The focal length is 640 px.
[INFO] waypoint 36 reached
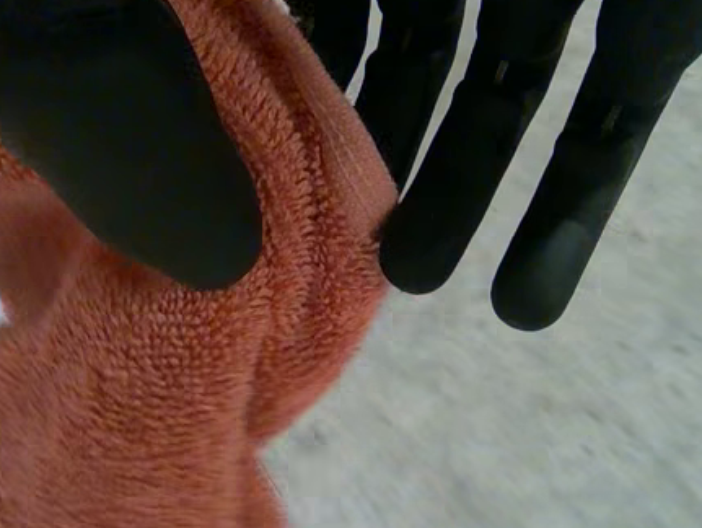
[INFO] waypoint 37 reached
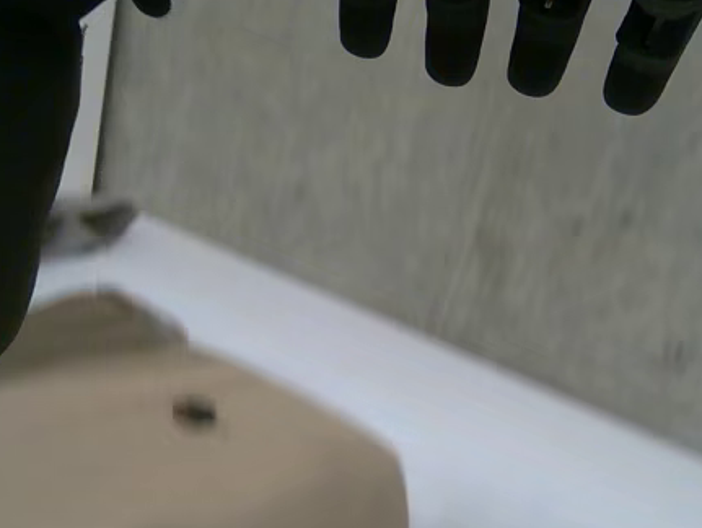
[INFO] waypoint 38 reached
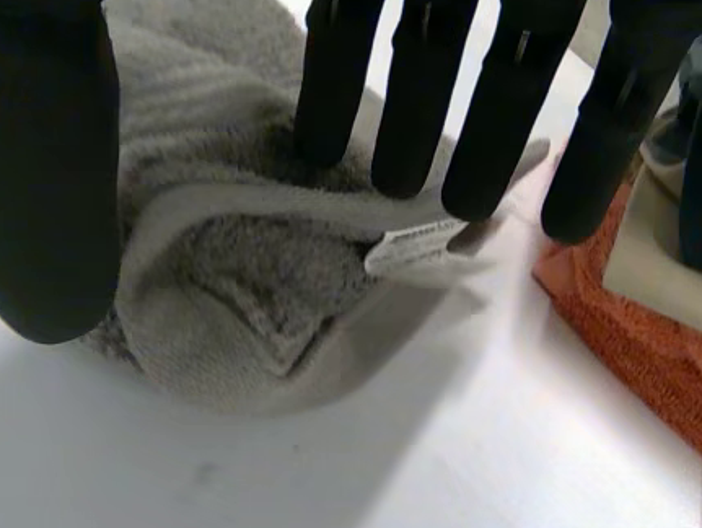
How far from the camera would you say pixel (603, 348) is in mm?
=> 244 mm
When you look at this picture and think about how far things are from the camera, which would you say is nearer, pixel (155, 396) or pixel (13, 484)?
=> Pixel (13, 484)
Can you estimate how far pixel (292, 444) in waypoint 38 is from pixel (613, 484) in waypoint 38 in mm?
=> 117 mm
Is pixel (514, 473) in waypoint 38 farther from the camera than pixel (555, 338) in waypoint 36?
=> No
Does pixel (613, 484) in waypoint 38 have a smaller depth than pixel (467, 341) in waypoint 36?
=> Yes
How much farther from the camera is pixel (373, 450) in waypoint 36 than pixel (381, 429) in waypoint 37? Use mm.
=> 153 mm
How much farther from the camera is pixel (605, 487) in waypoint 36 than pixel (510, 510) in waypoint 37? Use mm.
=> 145 mm
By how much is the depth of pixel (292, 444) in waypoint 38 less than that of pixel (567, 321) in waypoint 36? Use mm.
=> 389 mm
